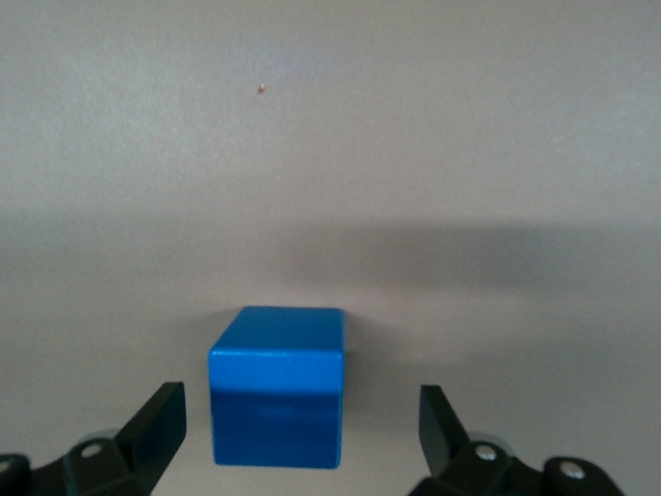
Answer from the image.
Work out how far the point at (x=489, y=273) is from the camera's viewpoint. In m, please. about 0.189 meters
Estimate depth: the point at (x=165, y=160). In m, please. about 0.182 meters
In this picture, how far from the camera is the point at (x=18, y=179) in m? about 0.185 meters
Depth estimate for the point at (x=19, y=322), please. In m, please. about 0.197 meters
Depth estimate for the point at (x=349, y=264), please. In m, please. about 0.189 meters
